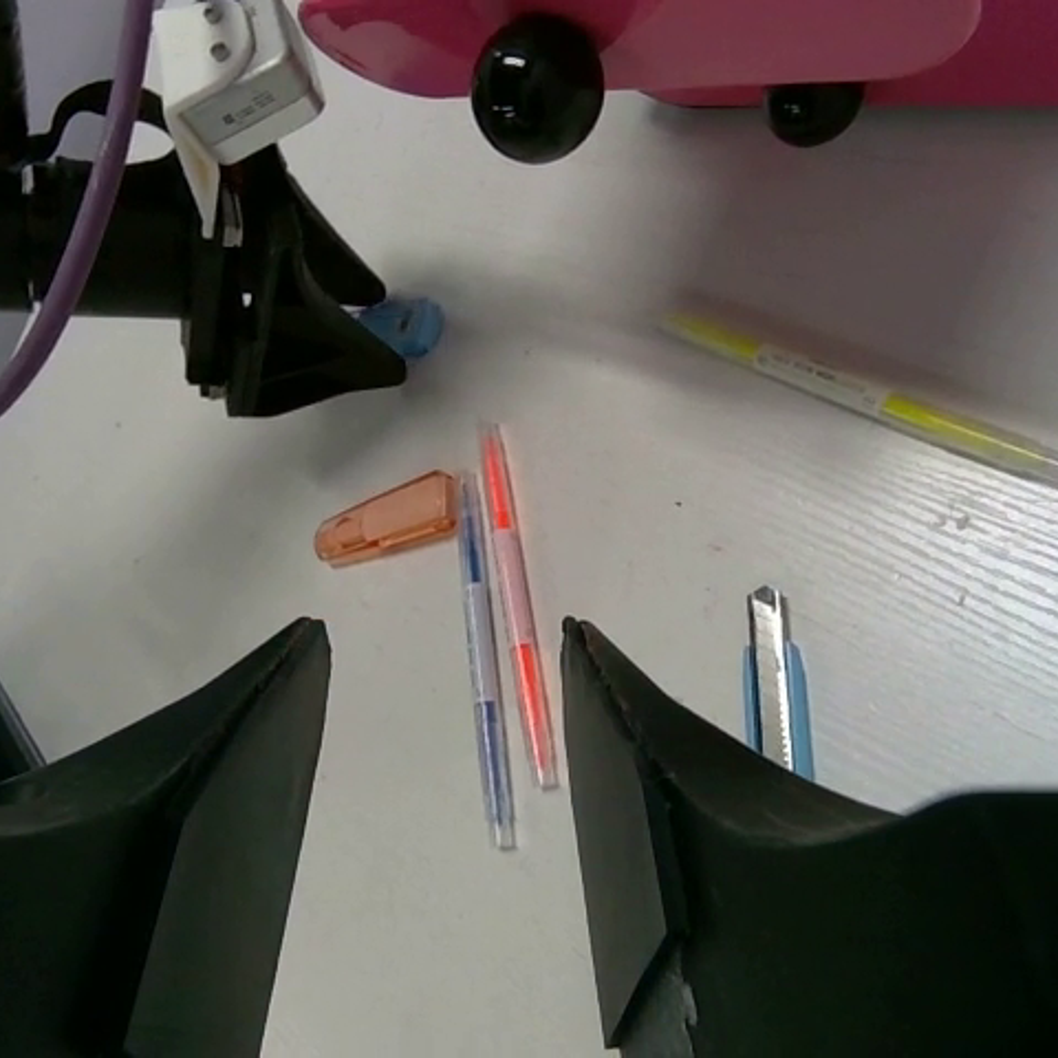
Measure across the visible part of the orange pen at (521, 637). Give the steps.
True span ≈ 15.2 cm
Edge pixels: (485, 424), (547, 787)
Span in pixels = √((547 - 485)² + (787 - 424)²) = 368 px
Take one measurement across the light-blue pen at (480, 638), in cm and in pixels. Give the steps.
True span ≈ 15.4 cm
Edge pixels: (462, 472), (503, 847)
Span in pixels = √((503 - 462)² + (847 - 472)²) = 377 px
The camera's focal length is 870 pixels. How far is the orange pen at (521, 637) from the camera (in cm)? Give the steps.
Distance from the camera = focal length × true span / span in pixels = 870 × 15.2 / 368 = 35.9 cm
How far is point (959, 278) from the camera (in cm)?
26.4
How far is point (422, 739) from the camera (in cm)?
35.5
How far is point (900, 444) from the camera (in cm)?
26.3
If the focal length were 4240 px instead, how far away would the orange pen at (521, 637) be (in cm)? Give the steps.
Distance from the camera = focal length × true span / span in pixels = 4240 × 15.2 / 368 = 175.1 cm
